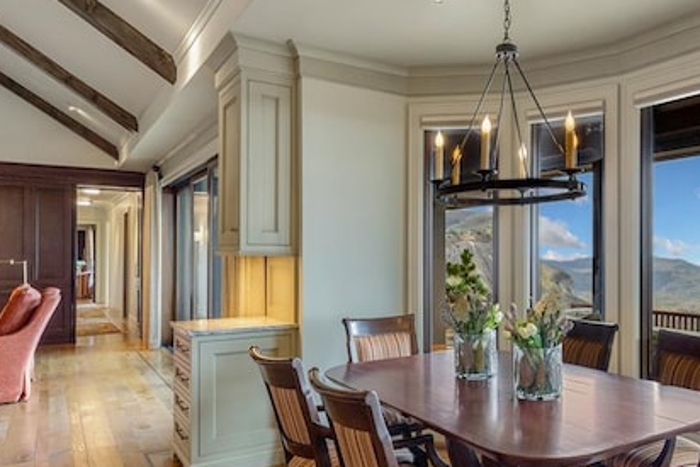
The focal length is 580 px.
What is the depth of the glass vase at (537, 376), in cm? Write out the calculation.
Edge pixels: (537, 347), (537, 401)
Physical span ≈ 21.5 cm
Apparent span = 401 - 347 = 54 px
Depth = focal length × physical span / apparent span = 580 × 21.5 / 54 = 230.9 cm
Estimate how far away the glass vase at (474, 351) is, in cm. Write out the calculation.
Edge pixels: (484, 329), (484, 380)
Physical span ≈ 23.7 cm
Apparent span = 380 - 329 = 51 px
Depth = focal length × physical span / apparent span = 580 × 23.7 / 51 = 269.5 cm
